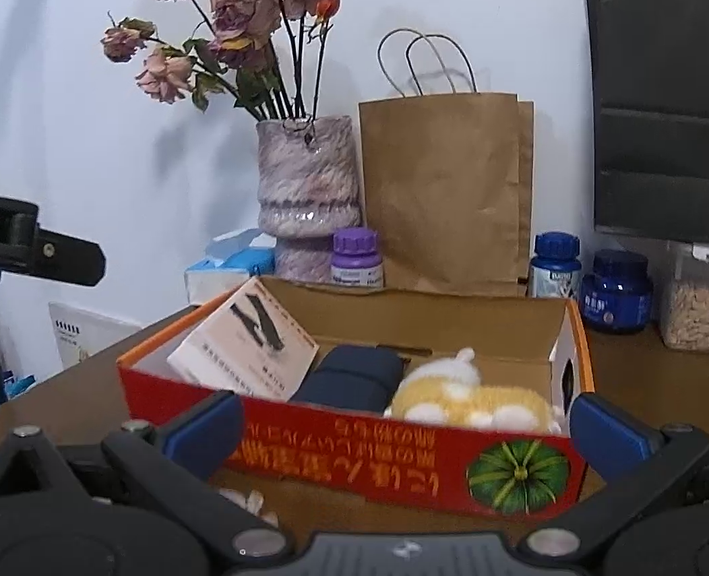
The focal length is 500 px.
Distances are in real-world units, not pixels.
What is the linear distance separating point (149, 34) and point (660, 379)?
759mm

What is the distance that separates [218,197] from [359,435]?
2.051 feet

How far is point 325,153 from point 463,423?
401 millimetres

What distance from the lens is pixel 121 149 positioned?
35.08 inches

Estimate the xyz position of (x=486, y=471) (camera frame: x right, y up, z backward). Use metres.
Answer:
(0.072, -0.103, -0.260)

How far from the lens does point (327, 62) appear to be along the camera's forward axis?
64.8 centimetres

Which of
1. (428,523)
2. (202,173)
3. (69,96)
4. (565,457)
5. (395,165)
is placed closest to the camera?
(565,457)

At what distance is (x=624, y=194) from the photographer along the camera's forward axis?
431mm

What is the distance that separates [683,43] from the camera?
1.198 ft

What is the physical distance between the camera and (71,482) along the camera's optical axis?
0.066 metres

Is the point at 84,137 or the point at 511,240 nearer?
the point at 511,240

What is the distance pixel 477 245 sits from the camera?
0.551m

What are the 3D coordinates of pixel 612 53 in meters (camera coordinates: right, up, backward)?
(0.247, 0.231, -0.403)

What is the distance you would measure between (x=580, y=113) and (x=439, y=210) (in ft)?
0.691

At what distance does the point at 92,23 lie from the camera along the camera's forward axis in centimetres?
84.6

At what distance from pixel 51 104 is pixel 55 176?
17.3cm

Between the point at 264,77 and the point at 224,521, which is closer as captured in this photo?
the point at 224,521

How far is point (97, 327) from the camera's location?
108.0cm

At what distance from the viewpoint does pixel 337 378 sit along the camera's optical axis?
0.391 m

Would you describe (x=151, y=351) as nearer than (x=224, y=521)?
No

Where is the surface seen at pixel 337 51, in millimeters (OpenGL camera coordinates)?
(-30, 325, -637)

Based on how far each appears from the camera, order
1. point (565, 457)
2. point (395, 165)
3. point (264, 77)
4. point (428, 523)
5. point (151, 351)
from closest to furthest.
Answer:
point (565, 457) < point (428, 523) < point (151, 351) < point (264, 77) < point (395, 165)

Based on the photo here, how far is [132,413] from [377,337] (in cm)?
25.7
